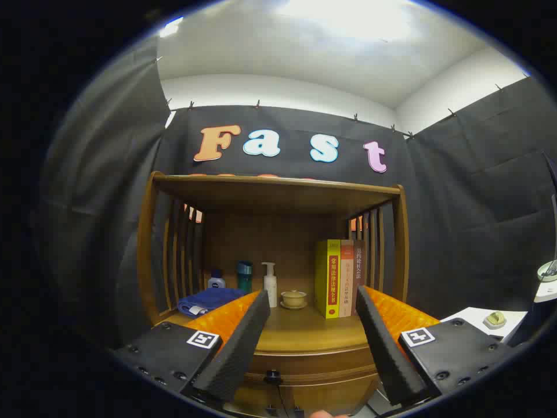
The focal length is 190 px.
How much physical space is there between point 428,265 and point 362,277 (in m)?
0.874

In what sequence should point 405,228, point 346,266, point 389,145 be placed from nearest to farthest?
point 405,228 → point 346,266 → point 389,145

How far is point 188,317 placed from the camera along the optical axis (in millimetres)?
412

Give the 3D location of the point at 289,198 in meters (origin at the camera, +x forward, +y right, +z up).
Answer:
(0.515, 0.028, 0.033)

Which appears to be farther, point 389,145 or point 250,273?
point 389,145

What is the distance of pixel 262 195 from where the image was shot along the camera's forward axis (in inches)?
19.67

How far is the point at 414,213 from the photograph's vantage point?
3.461ft

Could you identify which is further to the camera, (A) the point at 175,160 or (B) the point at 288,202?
(A) the point at 175,160

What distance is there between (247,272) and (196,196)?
349 millimetres

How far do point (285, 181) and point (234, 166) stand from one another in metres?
0.682

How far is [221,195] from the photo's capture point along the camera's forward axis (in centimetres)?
51.8

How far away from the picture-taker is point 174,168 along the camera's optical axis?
0.962m

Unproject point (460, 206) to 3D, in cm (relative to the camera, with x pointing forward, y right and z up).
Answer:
(80.1, 114.5, 3.7)

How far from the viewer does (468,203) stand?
74.2cm

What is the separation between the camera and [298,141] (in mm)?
1089

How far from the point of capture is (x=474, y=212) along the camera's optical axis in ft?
2.257

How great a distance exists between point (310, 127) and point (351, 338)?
1.265 metres
